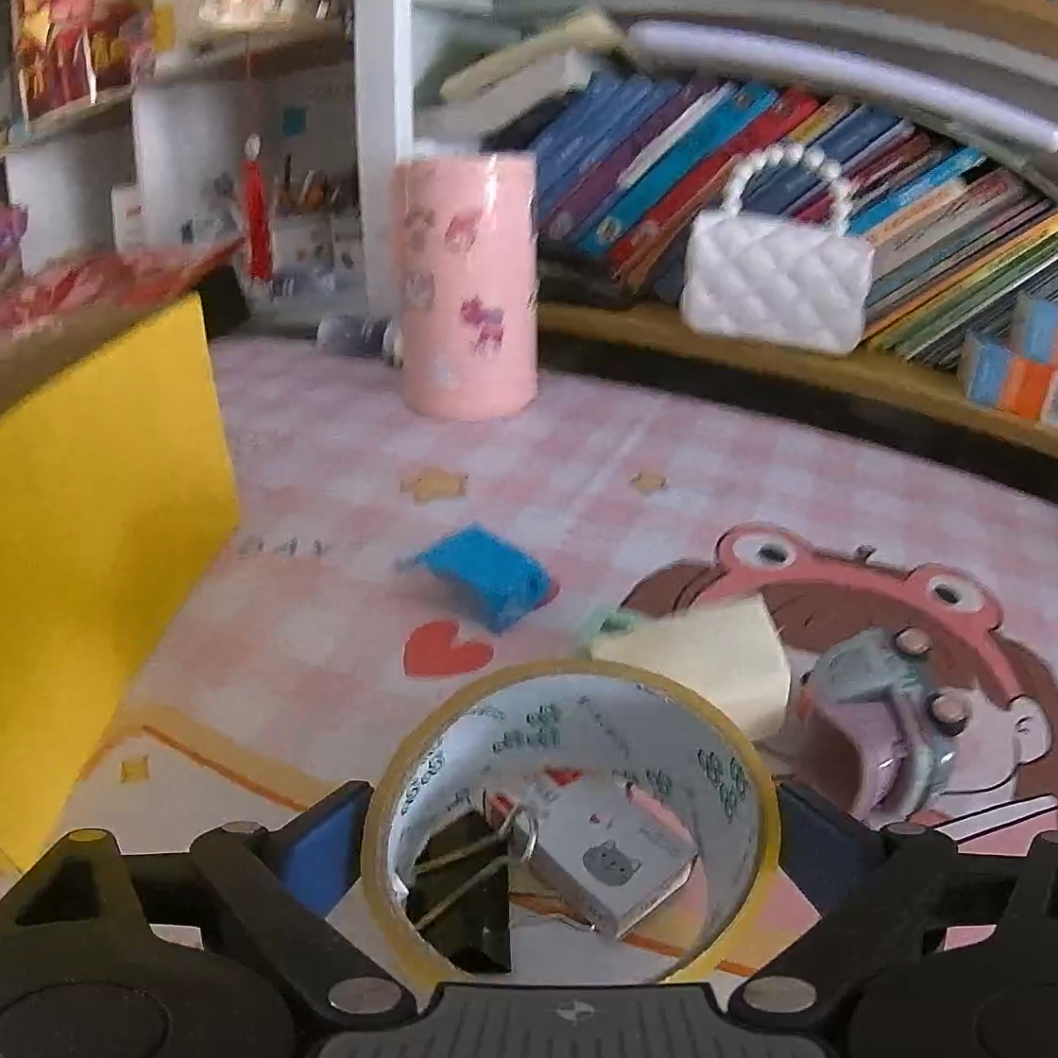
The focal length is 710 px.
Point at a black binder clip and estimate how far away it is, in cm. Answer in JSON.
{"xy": [463, 892], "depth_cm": 16.7}
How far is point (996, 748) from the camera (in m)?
0.226
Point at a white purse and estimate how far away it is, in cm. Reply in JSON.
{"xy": [775, 275], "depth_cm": 40.8}
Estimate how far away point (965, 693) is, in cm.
24.8
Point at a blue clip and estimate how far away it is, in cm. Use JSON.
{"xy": [483, 577], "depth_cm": 26.1}
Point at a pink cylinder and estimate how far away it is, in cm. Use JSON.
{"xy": [463, 288], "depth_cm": 36.5}
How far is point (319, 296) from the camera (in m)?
0.643
